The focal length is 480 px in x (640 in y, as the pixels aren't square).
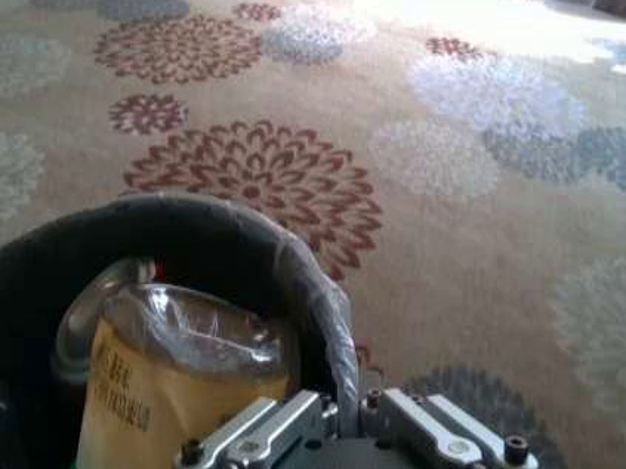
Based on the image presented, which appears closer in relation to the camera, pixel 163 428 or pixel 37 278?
pixel 163 428

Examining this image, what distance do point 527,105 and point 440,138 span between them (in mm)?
402

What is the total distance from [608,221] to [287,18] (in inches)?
52.17

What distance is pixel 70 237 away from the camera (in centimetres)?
24.6

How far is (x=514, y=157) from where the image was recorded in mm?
1270

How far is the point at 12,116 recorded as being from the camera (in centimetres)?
122.9

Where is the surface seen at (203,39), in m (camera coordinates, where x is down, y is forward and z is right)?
(-0.524, 1.712, -0.391)

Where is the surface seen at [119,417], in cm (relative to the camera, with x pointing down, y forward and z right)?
(4.4, 15.5, -6.3)

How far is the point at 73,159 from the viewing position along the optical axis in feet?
3.635

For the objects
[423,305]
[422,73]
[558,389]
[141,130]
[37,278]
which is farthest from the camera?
[422,73]

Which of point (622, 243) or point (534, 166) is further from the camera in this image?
point (534, 166)

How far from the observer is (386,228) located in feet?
3.311

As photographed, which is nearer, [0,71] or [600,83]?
[0,71]

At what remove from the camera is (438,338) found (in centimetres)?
80.8

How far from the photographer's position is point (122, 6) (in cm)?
191.5

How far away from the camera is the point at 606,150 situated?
1.349m

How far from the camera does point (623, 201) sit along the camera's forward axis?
1.160 m

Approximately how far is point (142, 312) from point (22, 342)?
0.369 feet

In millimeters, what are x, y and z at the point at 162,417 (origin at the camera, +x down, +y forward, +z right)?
(43, 150, -47)

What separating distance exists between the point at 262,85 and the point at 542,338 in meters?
0.974

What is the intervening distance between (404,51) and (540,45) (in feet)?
2.074

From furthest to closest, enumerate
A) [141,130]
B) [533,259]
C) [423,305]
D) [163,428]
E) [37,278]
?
[141,130], [533,259], [423,305], [37,278], [163,428]

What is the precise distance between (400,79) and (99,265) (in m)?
1.464
